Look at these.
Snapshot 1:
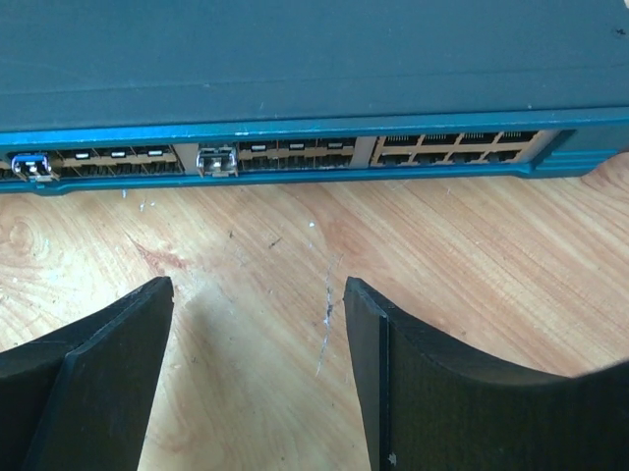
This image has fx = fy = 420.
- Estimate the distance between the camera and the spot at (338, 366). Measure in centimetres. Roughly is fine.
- 16 cm
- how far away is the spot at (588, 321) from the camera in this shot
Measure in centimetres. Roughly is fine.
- 17 cm
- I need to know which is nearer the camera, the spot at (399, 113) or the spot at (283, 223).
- The spot at (399, 113)
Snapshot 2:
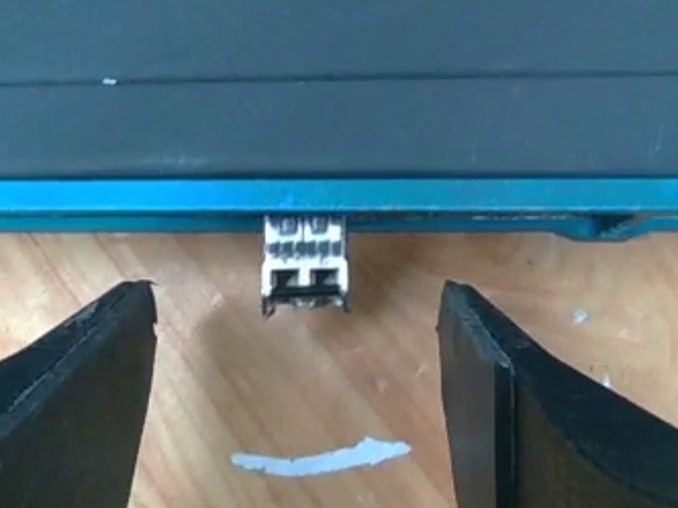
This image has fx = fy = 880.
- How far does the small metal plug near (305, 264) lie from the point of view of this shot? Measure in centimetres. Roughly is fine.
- 14 cm
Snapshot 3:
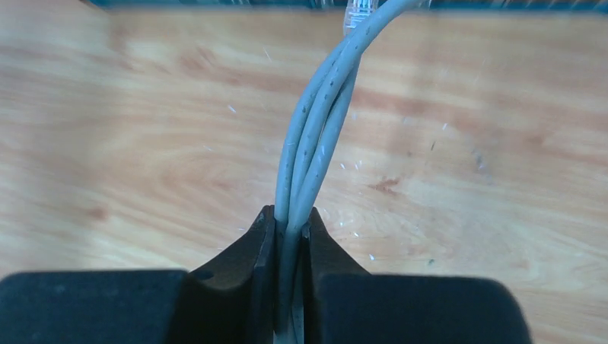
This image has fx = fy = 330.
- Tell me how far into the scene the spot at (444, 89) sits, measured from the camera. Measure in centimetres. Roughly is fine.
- 24 cm
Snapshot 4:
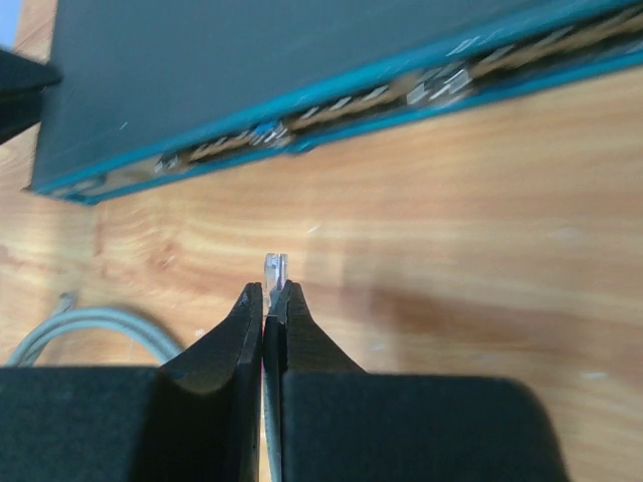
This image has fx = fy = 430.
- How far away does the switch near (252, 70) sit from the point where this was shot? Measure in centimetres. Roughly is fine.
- 16 cm
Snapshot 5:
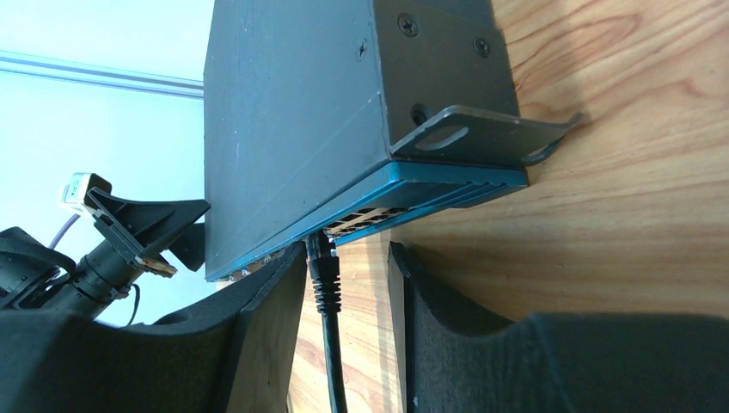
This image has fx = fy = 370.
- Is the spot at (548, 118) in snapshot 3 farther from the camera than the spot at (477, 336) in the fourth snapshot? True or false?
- True
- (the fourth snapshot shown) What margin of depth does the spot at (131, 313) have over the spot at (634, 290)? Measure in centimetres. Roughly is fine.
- 14 cm
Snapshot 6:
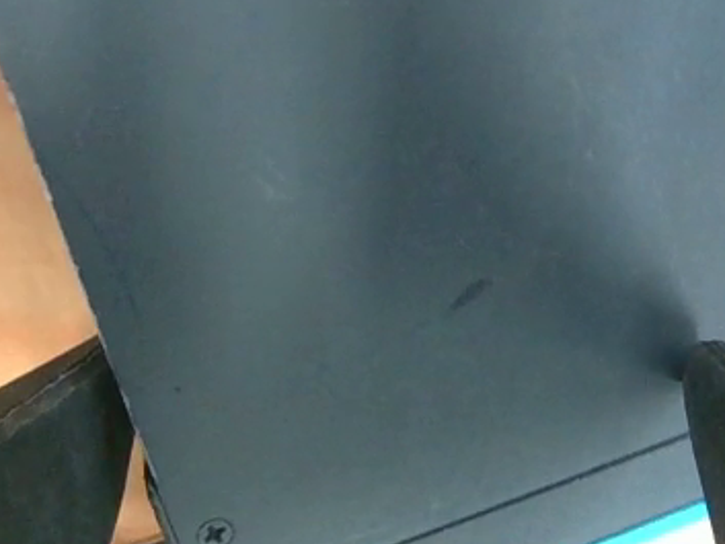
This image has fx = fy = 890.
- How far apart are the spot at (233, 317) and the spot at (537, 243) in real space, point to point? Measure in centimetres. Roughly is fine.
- 5 cm
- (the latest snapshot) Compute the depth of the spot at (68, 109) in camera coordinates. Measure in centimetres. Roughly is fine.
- 11 cm
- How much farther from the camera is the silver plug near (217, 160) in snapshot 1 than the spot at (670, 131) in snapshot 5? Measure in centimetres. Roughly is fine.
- 8 cm
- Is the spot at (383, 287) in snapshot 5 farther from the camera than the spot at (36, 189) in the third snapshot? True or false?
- False
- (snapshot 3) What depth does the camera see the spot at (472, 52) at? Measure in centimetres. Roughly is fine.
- 24 cm
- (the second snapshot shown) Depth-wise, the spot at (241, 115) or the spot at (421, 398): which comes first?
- The spot at (241, 115)
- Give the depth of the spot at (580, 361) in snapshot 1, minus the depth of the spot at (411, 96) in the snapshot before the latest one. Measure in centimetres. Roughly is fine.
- 8 cm
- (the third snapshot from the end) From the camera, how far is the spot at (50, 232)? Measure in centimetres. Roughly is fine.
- 36 cm
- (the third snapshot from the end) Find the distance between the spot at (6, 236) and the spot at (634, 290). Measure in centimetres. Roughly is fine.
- 52 cm
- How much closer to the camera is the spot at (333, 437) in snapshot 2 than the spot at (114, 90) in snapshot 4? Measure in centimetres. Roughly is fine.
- 6 cm
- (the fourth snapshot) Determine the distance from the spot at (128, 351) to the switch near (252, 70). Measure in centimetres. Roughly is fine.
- 19 cm
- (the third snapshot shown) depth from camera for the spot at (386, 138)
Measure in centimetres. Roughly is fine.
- 25 cm
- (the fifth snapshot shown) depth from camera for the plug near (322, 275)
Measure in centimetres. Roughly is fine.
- 15 cm
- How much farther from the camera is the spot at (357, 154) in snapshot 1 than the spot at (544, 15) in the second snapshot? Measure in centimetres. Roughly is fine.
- 3 cm
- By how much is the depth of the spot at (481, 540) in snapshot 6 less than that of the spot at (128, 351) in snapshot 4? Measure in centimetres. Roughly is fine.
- 10 cm
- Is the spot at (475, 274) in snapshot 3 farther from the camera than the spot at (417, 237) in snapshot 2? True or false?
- True
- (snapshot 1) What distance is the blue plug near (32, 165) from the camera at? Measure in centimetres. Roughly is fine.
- 14 cm
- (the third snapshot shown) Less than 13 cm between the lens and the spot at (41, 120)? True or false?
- False
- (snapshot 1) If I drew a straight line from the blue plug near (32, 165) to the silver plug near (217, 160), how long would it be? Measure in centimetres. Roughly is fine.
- 7 cm
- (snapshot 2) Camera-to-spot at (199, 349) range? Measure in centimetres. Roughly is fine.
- 17 cm
